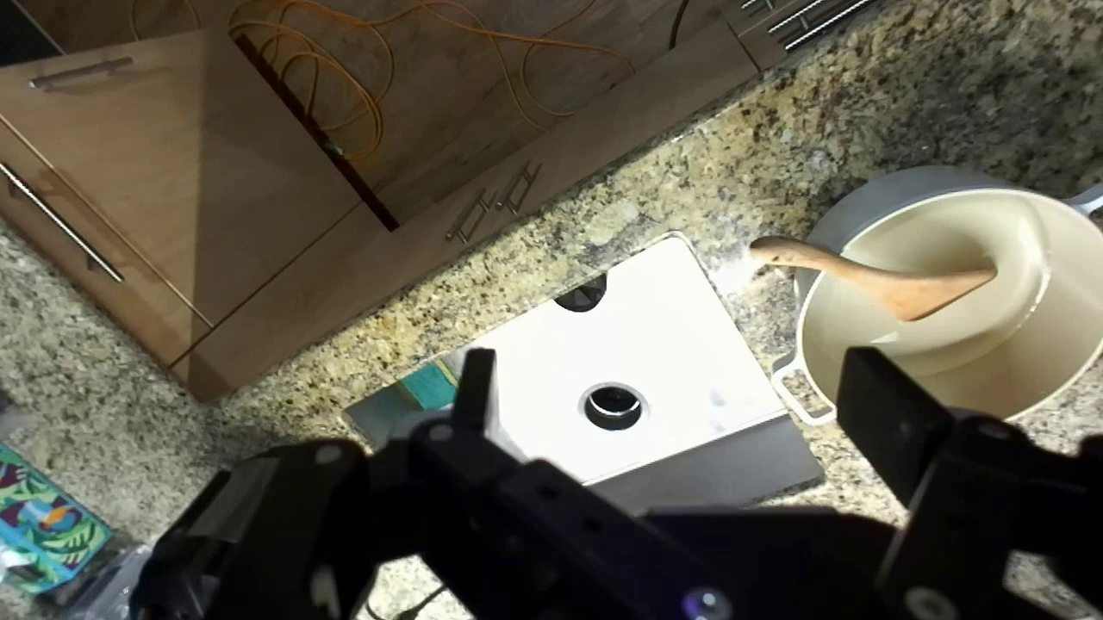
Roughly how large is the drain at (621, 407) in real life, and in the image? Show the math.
True size ~ 9.7 cm
Edge pixels: (582, 407), (644, 407)
Size in pixels = 644 - 582 = 62 px
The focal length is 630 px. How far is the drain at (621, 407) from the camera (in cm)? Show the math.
Depth = focal length * true size / size in pixels = 630 * 9.7 / 62 = 98.6 cm
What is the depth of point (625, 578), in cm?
7.2
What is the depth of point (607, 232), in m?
0.66
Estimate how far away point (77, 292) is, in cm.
83.8
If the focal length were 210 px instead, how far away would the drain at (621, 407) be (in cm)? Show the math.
Depth = focal length * true size / size in pixels = 210 * 9.7 / 62 = 32.9 cm
